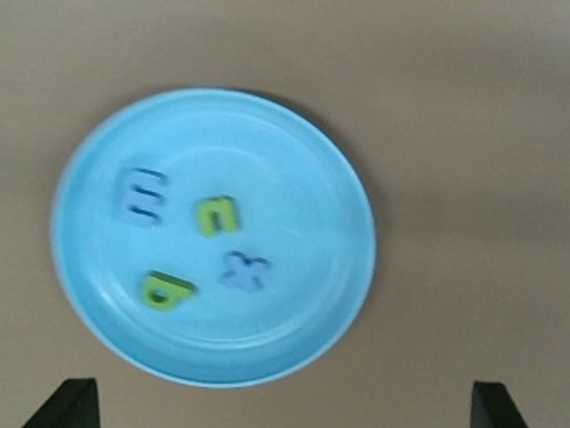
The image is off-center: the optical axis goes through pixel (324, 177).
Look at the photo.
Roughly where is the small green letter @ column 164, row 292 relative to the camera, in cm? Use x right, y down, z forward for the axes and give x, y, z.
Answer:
(-10.8, 7.7, 42.7)
